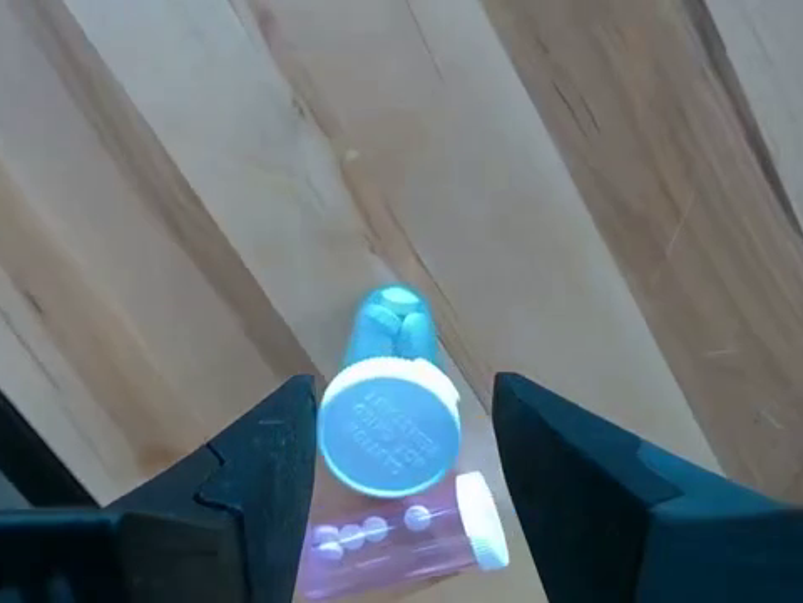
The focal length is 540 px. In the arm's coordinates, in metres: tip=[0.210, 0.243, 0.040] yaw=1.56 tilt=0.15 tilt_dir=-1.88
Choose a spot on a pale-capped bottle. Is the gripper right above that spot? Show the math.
Pale-capped bottle: at (390, 431)
Spot straight below the gripper: (414, 393)
Offset right in the picture ≈ -0.004 m
Offset up in the picture ≈ -0.002 m
Picture right, in the arm's axes = (cos(yaw), sin(yaw)) = (cos(1.56), sin(1.56)) = (0.011, 1.000)
Picture up, in the arm's axes = (-sin(yaw), cos(yaw)) = (-1.000, 0.011)
Move = offset right × picture right + offset up × picture up = -0.004 × (0.011, 1.000) + (-0.002) × (-1.000, 0.011) = (0.002, -0.004) m
Goal = tip + move = (0.210, 0.243) + (0.002, -0.004) = (0.212, 0.239) m
Length of the move = √(0.002² + (-0.004)²) = 0.004 m
Lined up (within 0.02 m)? 0.004 < 0.02, so yes
